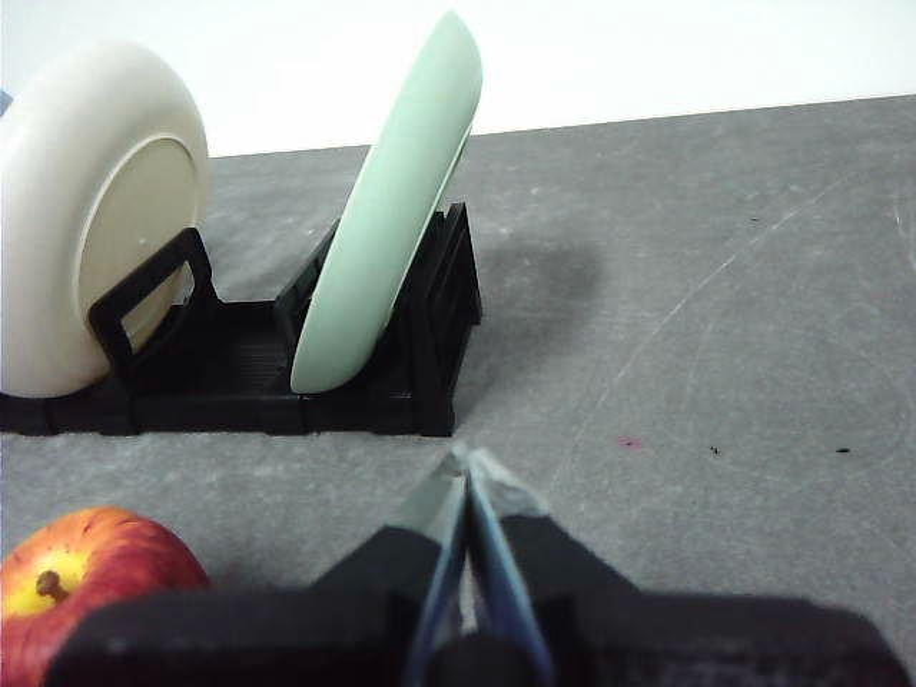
Of the plate at column 408, row 168 and the apple, which lies nearer to the camera? Return JSON.
Answer: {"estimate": "apple"}
What's the span of the plate at column 408, row 168 along its longest direction in centimetres? Return JSON.
Answer: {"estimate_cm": 17.0}
What's the as-the-crow-flies distance from the apple at column 96, row 557 to the plate at column 408, row 168 in centimetres? Return JSON.
Answer: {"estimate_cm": 16.5}
